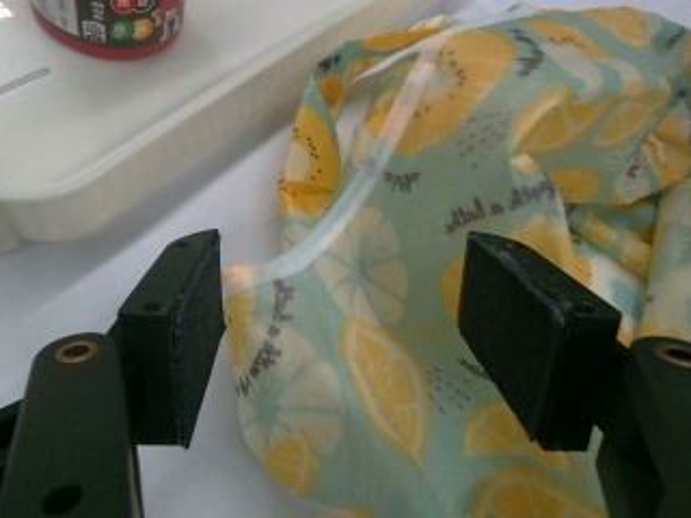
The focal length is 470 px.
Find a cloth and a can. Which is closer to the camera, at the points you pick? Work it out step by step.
Cloth: at (441, 268), depth ≈ 14.4 cm
Can: at (106, 22), depth ≈ 18.4 cm
Comparison: 14.4 < 18.4
Answer: cloth
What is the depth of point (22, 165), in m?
0.172
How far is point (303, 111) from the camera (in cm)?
18.3
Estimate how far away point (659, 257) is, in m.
0.225
